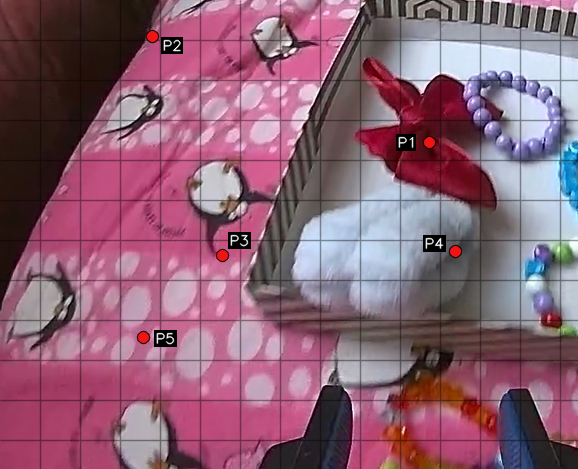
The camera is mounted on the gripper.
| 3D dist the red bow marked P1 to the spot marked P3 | 11.6 centimetres. |
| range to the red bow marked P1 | 23.4 centimetres. |
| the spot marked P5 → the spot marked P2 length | 26.8 centimetres. |
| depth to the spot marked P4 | 20.4 centimetres. |
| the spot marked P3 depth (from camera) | 26.0 centimetres. |
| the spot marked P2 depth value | 40.0 centimetres. |
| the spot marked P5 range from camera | 24.4 centimetres. |
